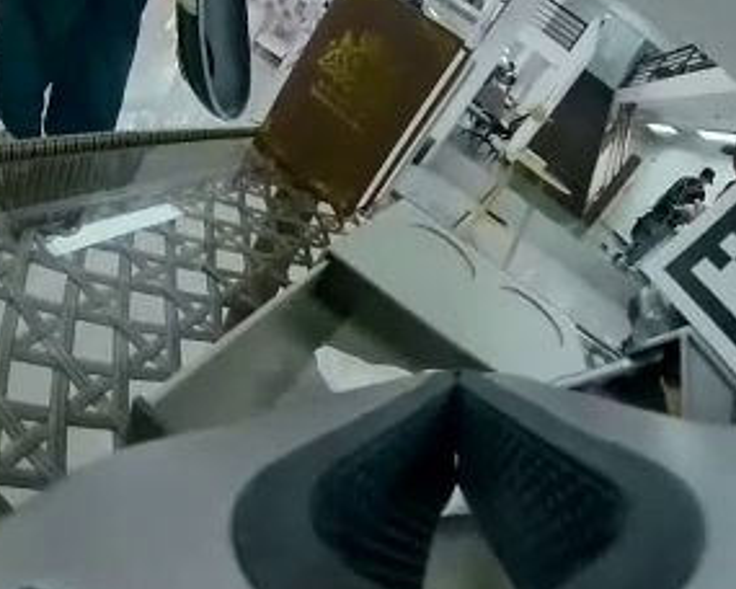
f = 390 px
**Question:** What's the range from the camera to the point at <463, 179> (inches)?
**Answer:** About 142.0 inches

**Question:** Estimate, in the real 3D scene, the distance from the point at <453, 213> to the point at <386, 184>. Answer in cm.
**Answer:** About 263.9 centimeters

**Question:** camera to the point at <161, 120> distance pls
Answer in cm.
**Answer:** About 177.6 centimeters

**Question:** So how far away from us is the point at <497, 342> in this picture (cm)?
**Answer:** About 29.6 centimeters

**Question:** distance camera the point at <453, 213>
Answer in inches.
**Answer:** About 117.0 inches

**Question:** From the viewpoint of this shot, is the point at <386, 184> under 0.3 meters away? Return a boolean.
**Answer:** False

